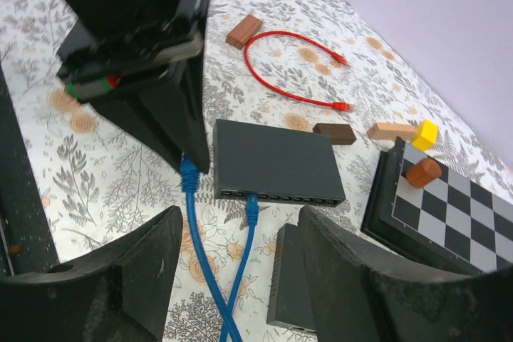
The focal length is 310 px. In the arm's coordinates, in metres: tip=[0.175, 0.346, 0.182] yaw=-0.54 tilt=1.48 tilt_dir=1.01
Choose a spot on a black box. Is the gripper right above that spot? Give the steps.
Black box: pixel (274, 162)
Where the gripper would land: (192, 295)
Offset right in the image ≈ 0.082 m
Offset up in the image ≈ 0.152 m
Image right, in the arm's axes = (cos(yaw), sin(yaw)) = (cos(-0.54), sin(-0.54)) = (0.858, -0.514)
Image up, in the arm's axes = (-sin(yaw), cos(yaw)) = (0.514, 0.858)
Move = offset right × image right + offset up × image up = 0.082 × (0.858, -0.514) + 0.152 × (0.514, 0.858) = (0.148, 0.088) m
New position = tip + move = (0.175, 0.346) + (0.148, 0.088) = (0.323, 0.434) m
Length of the move = √(0.148² + 0.088²) = 0.172 m
Lined up (within 0.02 m)? 0.172 ≥ 0.02, so no
